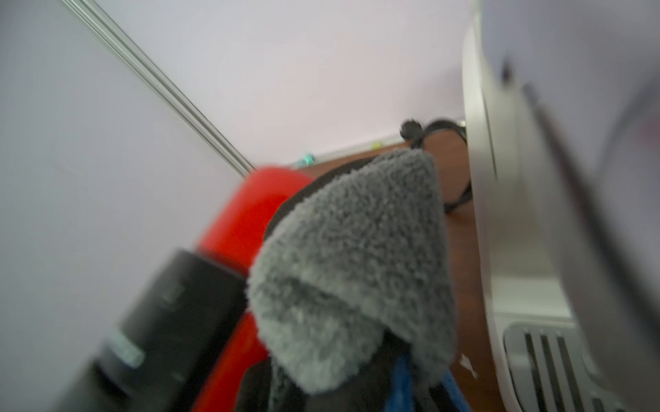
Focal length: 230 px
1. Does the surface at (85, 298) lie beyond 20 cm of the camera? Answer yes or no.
Yes.
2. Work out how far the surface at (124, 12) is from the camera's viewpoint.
Roughly 42.6 cm from the viewpoint.
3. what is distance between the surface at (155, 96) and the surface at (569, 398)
It comes to 74.4 cm.
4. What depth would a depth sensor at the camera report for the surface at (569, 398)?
Estimated at 14.8 cm.
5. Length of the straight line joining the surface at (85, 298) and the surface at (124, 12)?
Around 48.1 cm, point to point.
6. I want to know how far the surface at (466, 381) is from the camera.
Roughly 19.1 cm.
